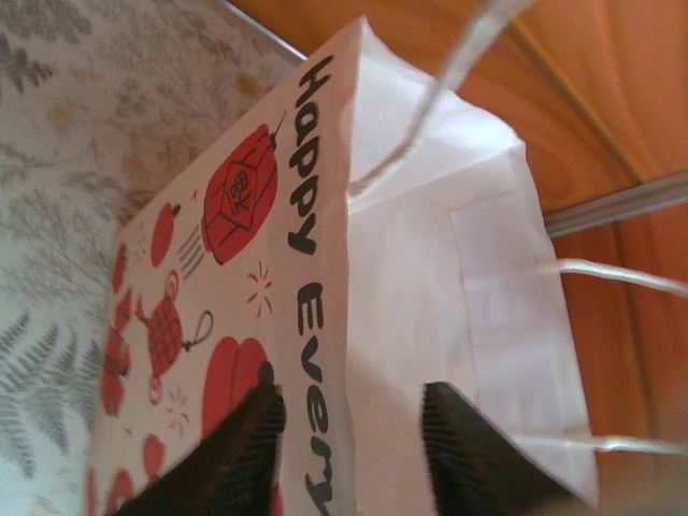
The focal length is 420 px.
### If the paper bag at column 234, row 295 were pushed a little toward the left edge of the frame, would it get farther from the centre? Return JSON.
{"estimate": "yes"}

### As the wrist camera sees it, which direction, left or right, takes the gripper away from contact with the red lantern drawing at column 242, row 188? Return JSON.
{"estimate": "right"}

